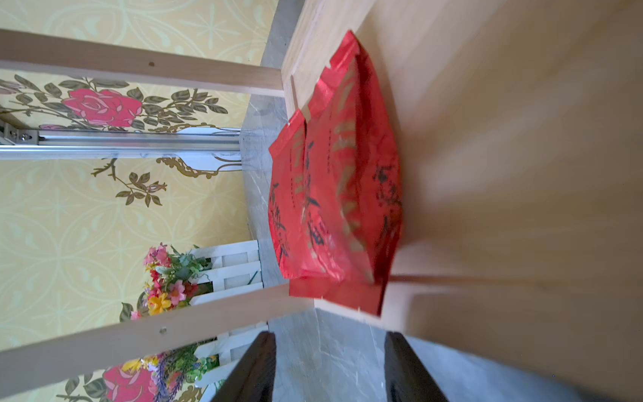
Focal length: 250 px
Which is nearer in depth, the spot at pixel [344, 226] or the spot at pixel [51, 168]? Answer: the spot at pixel [344, 226]
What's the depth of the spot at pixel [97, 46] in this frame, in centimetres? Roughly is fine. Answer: ~16cm
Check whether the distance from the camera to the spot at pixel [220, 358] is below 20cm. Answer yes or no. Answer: no
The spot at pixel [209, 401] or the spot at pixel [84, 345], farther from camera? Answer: the spot at pixel [84, 345]
